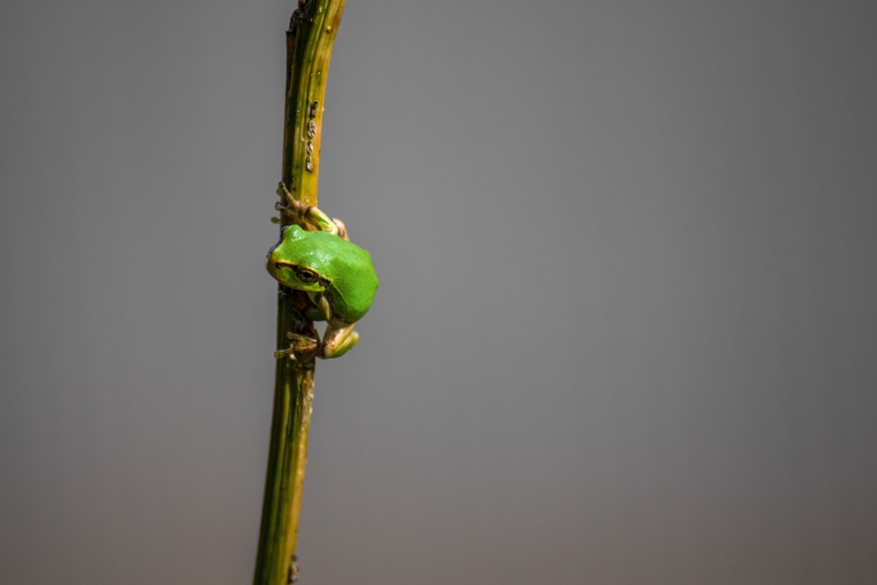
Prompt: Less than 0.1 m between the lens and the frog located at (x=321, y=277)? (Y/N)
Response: N

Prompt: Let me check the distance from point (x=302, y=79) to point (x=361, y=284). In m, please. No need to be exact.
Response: They're about 0.04 m apart.

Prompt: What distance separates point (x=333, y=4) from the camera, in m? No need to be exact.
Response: It's about 0.19 m away.

